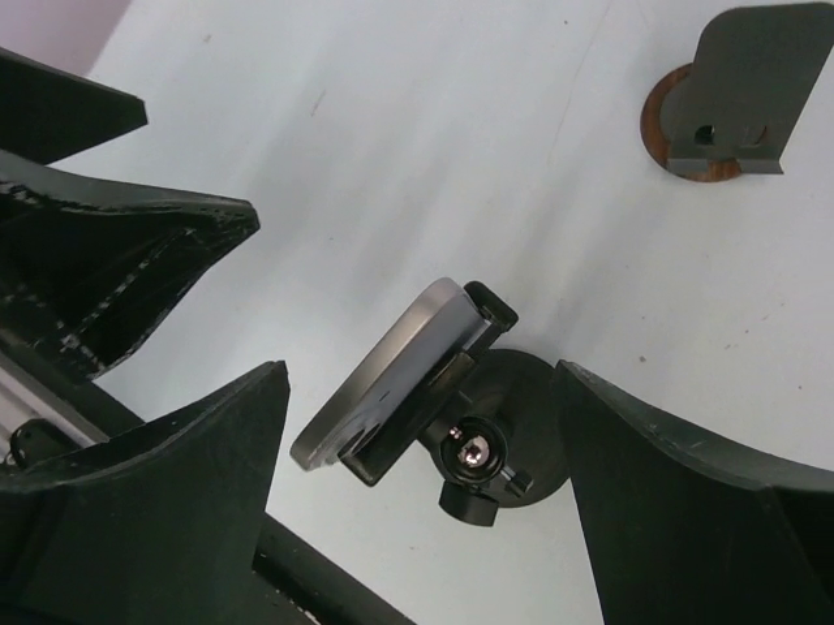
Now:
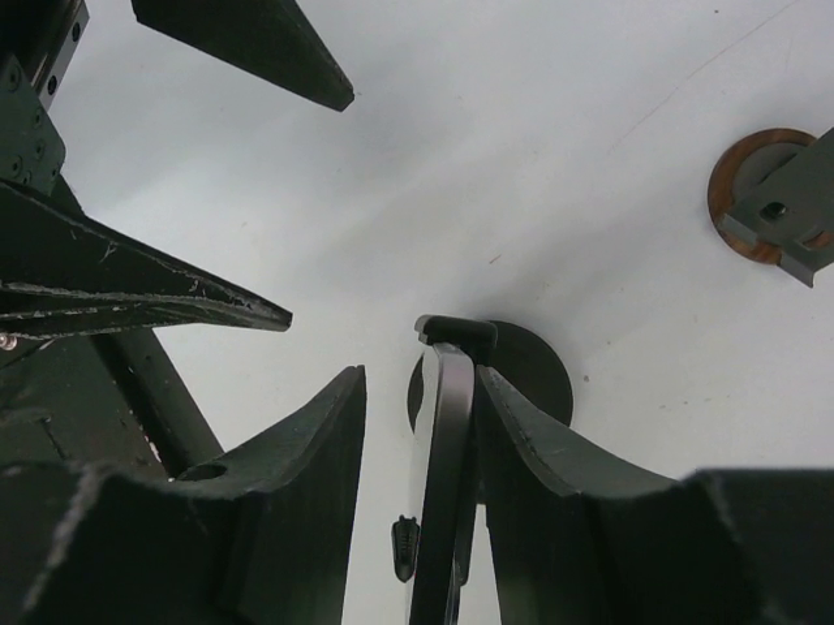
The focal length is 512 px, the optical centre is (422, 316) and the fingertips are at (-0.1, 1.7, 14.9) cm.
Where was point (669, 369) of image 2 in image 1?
[711, 310]
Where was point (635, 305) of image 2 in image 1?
[646, 273]
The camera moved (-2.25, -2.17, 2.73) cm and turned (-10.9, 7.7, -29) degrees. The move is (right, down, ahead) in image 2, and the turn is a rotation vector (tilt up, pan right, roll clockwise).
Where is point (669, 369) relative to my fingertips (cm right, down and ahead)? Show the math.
In image 1: (711, 310)
Lens distortion: small
Corrected for the turn = (711, 310) rotated by (10.9, -7.7, 29) degrees = (620, 335)
Disparity in x = 620 − 669 = -49 px
Pixels from centre = 620 − 422 = 198 px
Depth = (focal length × move right − pixels from centre × move ahead) / disparity = (512 × (-2.25) − 198 × 2.73) / (-49) = (-1152 − 540.54) / (-49) = -1692.54 / (-49) = 34.5 cm
Right of the camera ≈ 16.8 cm
Down from the camera ≈ 3.6 cm
Offset = (right, down, depth) − fingertips = (16.8, 3.6, 34.5) − (-0.1, 1.7, 14.9) = (16.9, 1.9, 19.6) cm
Would the fingertips close on that exact spot? no
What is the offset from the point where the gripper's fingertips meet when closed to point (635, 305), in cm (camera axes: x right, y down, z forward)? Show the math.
In image 1: (646, 273)
Lens distortion: small
Corrected for the turn = (646, 273) rotated by (10.9, -7.7, 29) degrees = (590, 276)
Disparity in x = 590 − 635 = -45 px
Pixels from centre = 590 − 422 = 168 px
Depth = (focal length × move right − pixels from centre × move ahead) / disparity = (512 × (-2.25) − 168 × 2.73) / (-45) = (-1152 − 458.64) / (-45) = -1610.64 / (-45) = 35.8 cm
Right of the camera = (x − centre x) × depth / focal length = (635 − 422) × 35.8 / 512 = 14.9 cm
Down from the camera = (y − centre y) × depth / focal length = (305 − 316) × 35.8 / 512 = -0.8 cm
Offset = (right, down, depth) − fingertips = (14.9, -0.8, 35.8) − (-0.1, 1.7, 14.9) = (15.0, -2.5, 20.9) cm
Would the fingertips close on that exact spot? no
